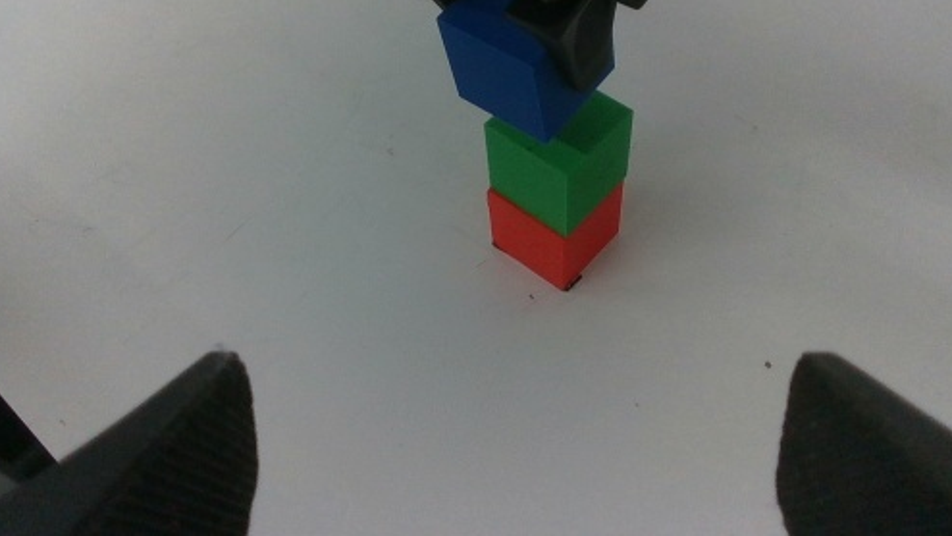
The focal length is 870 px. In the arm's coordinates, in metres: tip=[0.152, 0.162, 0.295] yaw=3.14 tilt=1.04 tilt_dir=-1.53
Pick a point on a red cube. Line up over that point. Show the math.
Red cube: at (552, 240)
Going straight down, the gripper lands: below the picture
Offset right in the picture ≈ 0.018 m
Offset up in the picture ≈ 0.203 m
Picture right, in the arm's axes = (cos(yaw), sin(yaw)) = (cos(3.14), sin(3.14)) = (-1.000, 0.002)
Picture up, in the arm's axes = (-sin(yaw), cos(yaw)) = (-0.002, -1.000)
Move = offset right × picture right + offset up × picture up = 0.018 × (-1.000, 0.002) + 0.203 × (-0.002, -1.000) = (-0.018, -0.203) m
New position = tip + move = (0.152, 0.162) + (-0.018, -0.203) = (0.134, -0.041) m
Distance to move = √((-0.018)² + (-0.203)²) = 0.204 m
Lined up before the move (within 0.02 m)? 0.204 ≥ 0.02, so no
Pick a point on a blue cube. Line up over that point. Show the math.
Blue cube: at (513, 60)
Going straight down, the gripper lands: below the picture
Offset right in the picture ≈ 0.001 m
Offset up in the picture ≈ 0.195 m
Picture right, in the arm's axes = (cos(yaw), sin(yaw)) = (cos(3.14), sin(3.14)) = (-1.000, 0.002)
Picture up, in the arm's axes = (-sin(yaw), cos(yaw)) = (-0.002, -1.000)
Move = offset right × picture right + offset up × picture up = 0.001 × (-1.000, 0.002) + 0.195 × (-0.002, -1.000) = (-0.001, -0.195) m
New position = tip + move = (0.152, 0.162) + (-0.001, -0.195) = (0.151, -0.033) m
Distance to move = √((-0.001)² + (-0.195)²) = 0.195 m
Lined up before the move (within 0.02 m)? 0.195 ≥ 0.02, so no
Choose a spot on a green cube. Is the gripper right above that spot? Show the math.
Green cube: at (561, 164)
Going straight down, the gripper lands: below the picture
Offset right in the picture ≈ 0.021 m
Offset up in the picture ≈ 0.201 m
Picture right, in the arm's axes = (cos(yaw), sin(yaw)) = (cos(3.14), sin(3.14)) = (-1.000, 0.002)
Picture up, in the arm's axes = (-sin(yaw), cos(yaw)) = (-0.002, -1.000)
Move = offset right × picture right + offset up × picture up = 0.021 × (-1.000, 0.002) + 0.201 × (-0.002, -1.000) = (-0.021, -0.201) m
New position = tip + move = (0.152, 0.162) + (-0.021, -0.201) = (0.131, -0.039) m
Distance to move = √((-0.021)² + (-0.201)²) = 0.202 m
Lined up (within 0.02 m)? 0.202 ≥ 0.02, so no
